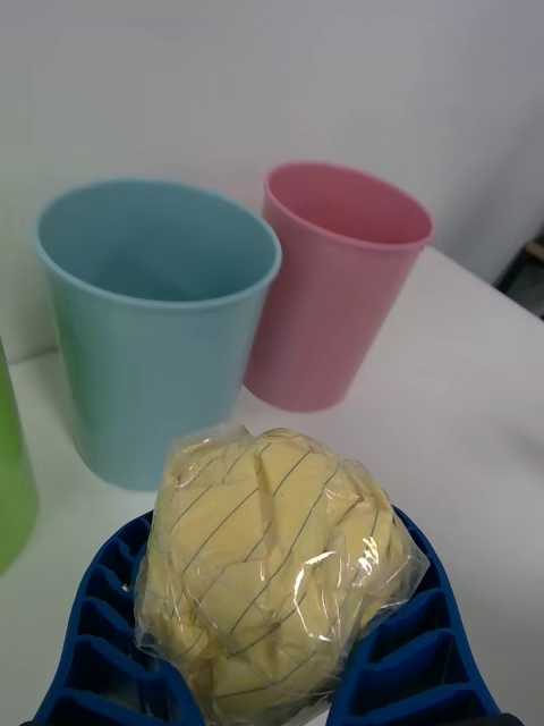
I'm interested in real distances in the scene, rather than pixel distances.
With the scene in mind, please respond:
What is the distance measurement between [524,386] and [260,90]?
0.522 metres

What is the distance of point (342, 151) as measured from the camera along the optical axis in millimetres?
573

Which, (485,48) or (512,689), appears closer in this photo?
(512,689)

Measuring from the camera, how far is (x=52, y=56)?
334mm

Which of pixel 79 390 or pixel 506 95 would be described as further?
pixel 506 95

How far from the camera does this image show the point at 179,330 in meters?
0.261

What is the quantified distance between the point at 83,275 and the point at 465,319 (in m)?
0.602

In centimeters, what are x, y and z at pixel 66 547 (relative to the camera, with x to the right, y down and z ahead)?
(-16.4, 14.6, 35.4)

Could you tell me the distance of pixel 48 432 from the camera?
422mm

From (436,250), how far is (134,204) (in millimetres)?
701

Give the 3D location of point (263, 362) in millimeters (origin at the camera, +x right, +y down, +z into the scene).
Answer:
(-7, -3, 471)

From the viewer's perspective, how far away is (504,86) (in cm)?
72.9

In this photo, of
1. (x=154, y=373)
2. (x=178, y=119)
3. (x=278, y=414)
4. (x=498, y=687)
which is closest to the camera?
(x=154, y=373)

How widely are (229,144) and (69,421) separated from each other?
326 millimetres

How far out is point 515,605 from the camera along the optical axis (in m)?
0.400

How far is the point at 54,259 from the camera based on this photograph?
0.301 m

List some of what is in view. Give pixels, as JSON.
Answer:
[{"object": "ball", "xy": [272, 550]}]

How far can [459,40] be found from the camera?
23.17 inches
